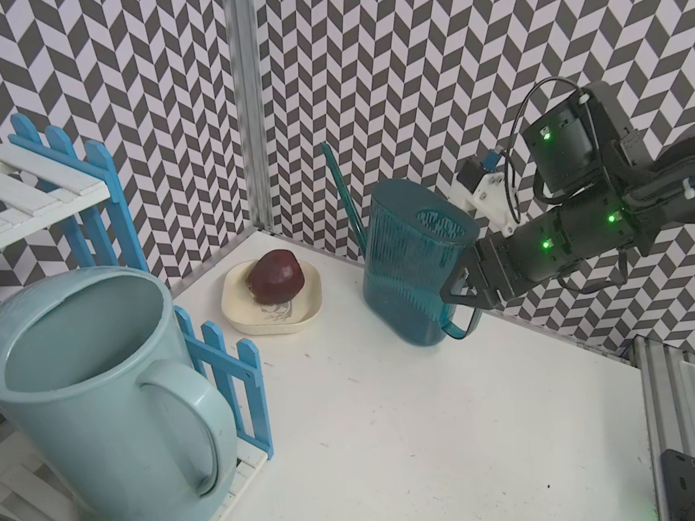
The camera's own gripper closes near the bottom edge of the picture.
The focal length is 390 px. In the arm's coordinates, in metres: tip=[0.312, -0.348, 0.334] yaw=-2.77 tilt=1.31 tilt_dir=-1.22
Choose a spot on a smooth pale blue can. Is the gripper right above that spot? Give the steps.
Smooth pale blue can: pixel (85, 386)
Where the gripper would land: below the picture
Offset right in the picture ~ -0.134 m
Offset up in the picture ~ 0.090 m
Picture right, in the arm's axes = (cos(yaw), sin(yaw)) = (cos(-2.77), sin(-2.77)) = (-0.932, -0.363)
Picture up, in the arm's axes = (-sin(yaw), cos(yaw)) = (0.363, -0.932)
Move = offset right * picture right + offset up * picture up = -0.134 * (-0.932, -0.363) + 0.090 * (0.363, -0.932) = (0.158, -0.035) m
New position = tip + move = (0.312, -0.348) + (0.158, -0.035) = (0.470, -0.383) m
Distance to move = sqrt(0.158**2 + (-0.035)**2) = 0.162 m
Lined up (within 0.02 m)? 0.162 >= 0.02, so no
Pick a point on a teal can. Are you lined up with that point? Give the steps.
Teal can: pixel (408, 267)
Where the gripper would land: below the picture
Offset right in the picture ~ 0.104 m
Offset up in the picture ~ 0.365 m
Picture right, in the arm's axes = (cos(yaw), sin(yaw)) = (cos(-2.77), sin(-2.77)) = (-0.932, -0.363)
Picture up, in the arm's axes = (-sin(yaw), cos(yaw)) = (0.363, -0.932)
Move = offset right * picture right + offset up * picture up = 0.104 * (-0.932, -0.363) + 0.365 * (0.363, -0.932) = (0.036, -0.378) m
New position = tip + move = (0.312, -0.348) + (0.036, -0.378) = (0.348, -0.726) m
Distance to move = sqrt(0.036**2 + (-0.378)**2) = 0.380 m
Lined up (within 0.02 m)? 0.380 >= 0.02, so no
